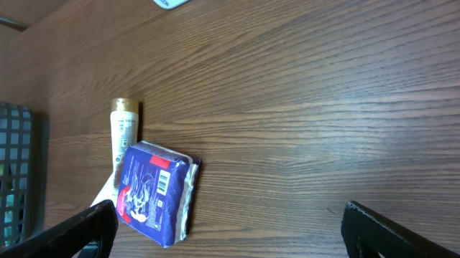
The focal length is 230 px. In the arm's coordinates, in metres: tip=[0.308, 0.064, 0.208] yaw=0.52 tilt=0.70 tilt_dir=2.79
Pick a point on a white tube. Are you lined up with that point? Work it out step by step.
White tube: at (125, 106)
Spot straight below the gripper: (312, 169)
Error right in the picture ≈ -0.308 m
Error up in the picture ≈ 0.099 m
Picture right, in the arm's axes = (cos(yaw), sin(yaw)) = (cos(0.52), sin(0.52)) = (0.868, 0.497)
Picture up, in the arm's axes = (-sin(yaw), cos(yaw)) = (-0.497, 0.868)
Move = error right × picture right + error up × picture up = -0.308 × (0.868, 0.497) + 0.099 × (-0.497, 0.868) = (-0.317, -0.067) m
Target = tip + move = (0.308, 0.064) + (-0.317, -0.067) = (-0.009, -0.003) m
Distance to move = √((-0.317)² + (-0.067)²) = 0.324 m
Lined up (within 0.02 m)? 0.324 ≥ 0.02, so no
